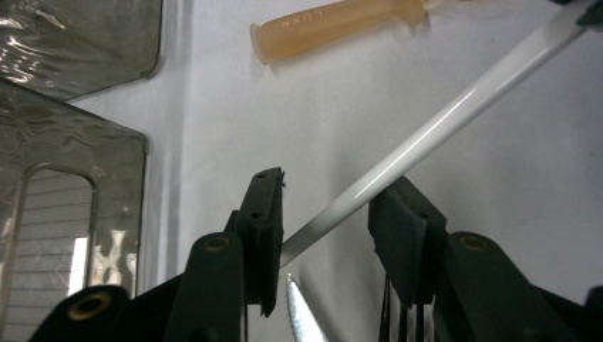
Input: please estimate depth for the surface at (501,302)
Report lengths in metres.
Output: 0.049
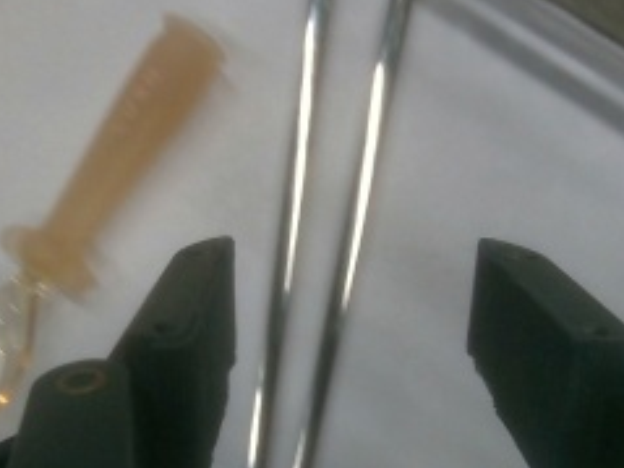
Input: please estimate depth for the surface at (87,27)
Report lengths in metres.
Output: 0.172
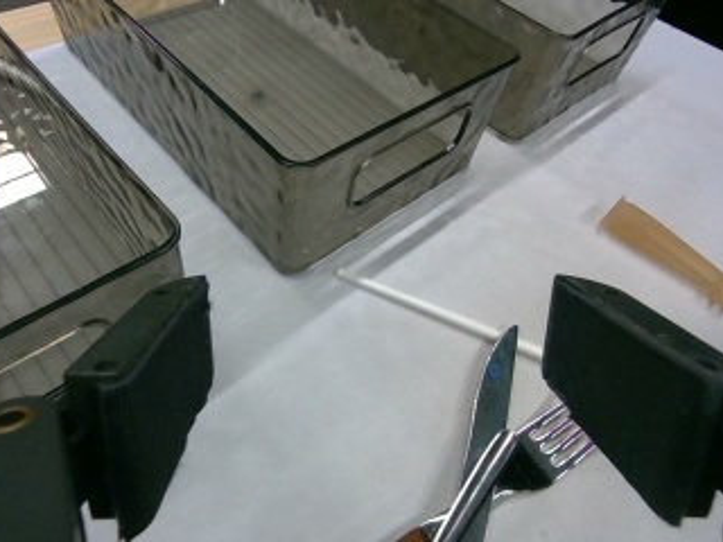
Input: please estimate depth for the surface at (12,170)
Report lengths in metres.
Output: 0.258
